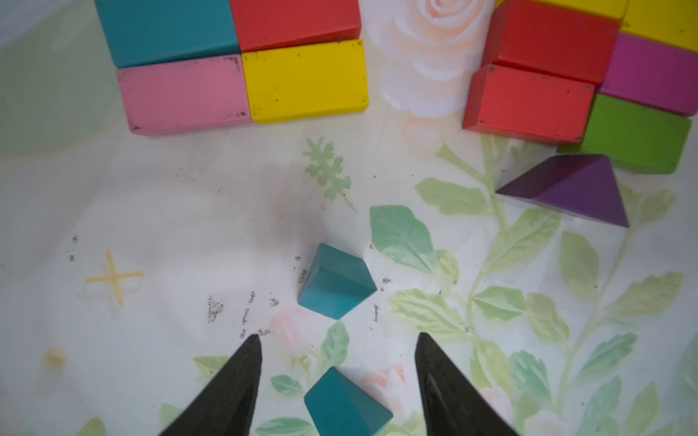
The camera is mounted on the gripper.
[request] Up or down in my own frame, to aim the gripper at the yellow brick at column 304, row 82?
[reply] To aim directly at the yellow brick at column 304, row 82, the end effector must shift, in its own frame, up.
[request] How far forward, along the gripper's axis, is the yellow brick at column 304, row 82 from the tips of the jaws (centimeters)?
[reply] I'd say 7.3 centimeters.
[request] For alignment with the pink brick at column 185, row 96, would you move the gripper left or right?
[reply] Pretty sure it's left.
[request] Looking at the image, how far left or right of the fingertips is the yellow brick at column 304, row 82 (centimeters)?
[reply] Roughly 1.9 centimeters to the left for the yellow brick at column 304, row 82.
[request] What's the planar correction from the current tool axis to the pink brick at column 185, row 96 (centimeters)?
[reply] To center the pink brick at column 185, row 96 on the tool axis, the gripper moves 7.6 centimeters to the left and 8.1 centimeters up.
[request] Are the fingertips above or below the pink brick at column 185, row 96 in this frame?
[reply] The fingertips appear below the pink brick at column 185, row 96 in the frame.
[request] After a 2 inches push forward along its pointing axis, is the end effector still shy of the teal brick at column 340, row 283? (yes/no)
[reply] No.
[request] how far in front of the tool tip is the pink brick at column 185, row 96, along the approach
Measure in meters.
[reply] Around 0.068 meters to go.
